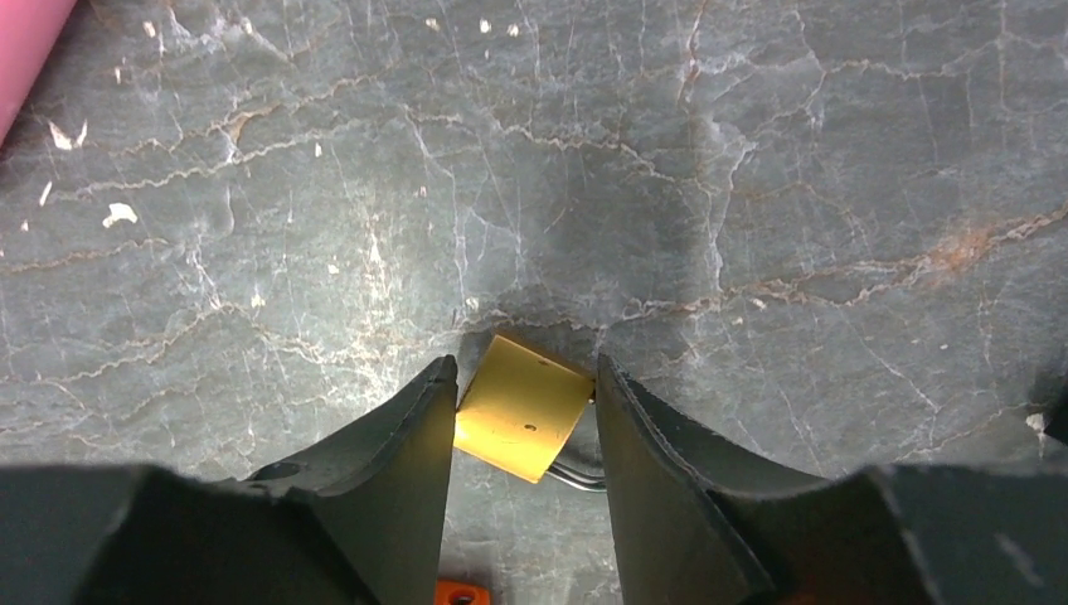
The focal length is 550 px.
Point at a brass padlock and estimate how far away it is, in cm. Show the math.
Position in the image: (528, 396)
Edge pixels: (493, 464), (549, 354)
Apparent span = sqrt((549 - 493)**2 + (464 - 354)**2) = 123 px
Physical span ~ 3.2 cm
Distance = focal length * physical span / apparent span = 550 * 3.2 / 123 = 14.3 cm
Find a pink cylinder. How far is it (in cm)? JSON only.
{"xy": [28, 47], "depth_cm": 13.0}
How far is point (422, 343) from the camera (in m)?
0.16
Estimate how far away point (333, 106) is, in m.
0.14
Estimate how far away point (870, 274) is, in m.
0.14
